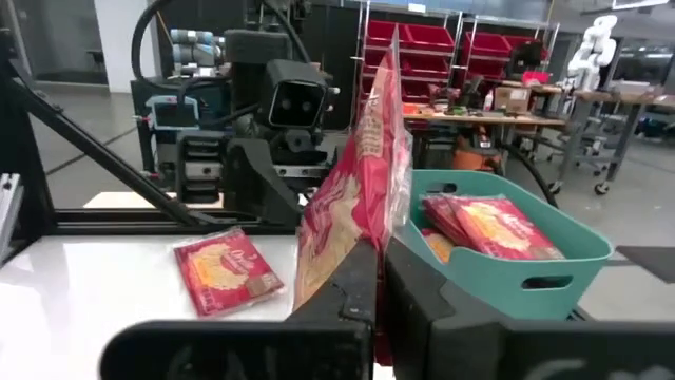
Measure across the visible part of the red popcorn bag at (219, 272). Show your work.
Real span ≈ 10.2 cm
Opposite edges: (186, 284), (262, 257)
Apparent span = sqrt((262 - 186)^2 + (284 - 257)^2) = 81 px
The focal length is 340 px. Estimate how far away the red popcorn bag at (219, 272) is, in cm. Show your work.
Depth = focal length * real span / apparent span = 340 * 10.2 / 81 = 42.8 cm
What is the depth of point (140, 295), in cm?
41.3
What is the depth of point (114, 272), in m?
0.447
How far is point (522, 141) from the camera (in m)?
3.853
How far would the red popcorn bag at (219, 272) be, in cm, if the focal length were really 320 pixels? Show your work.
Depth = focal length * real span / apparent span = 320 * 10.2 / 81 = 40.3 cm
